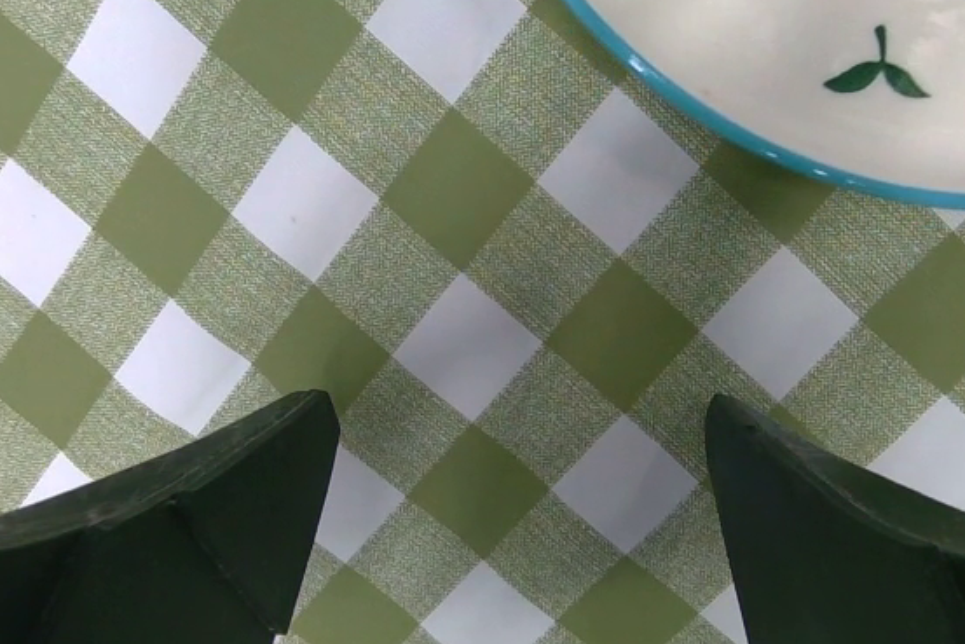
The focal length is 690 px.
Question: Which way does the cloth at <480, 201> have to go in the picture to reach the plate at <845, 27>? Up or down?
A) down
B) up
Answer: B)

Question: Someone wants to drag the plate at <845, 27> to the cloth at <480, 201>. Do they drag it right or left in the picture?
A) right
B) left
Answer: B)

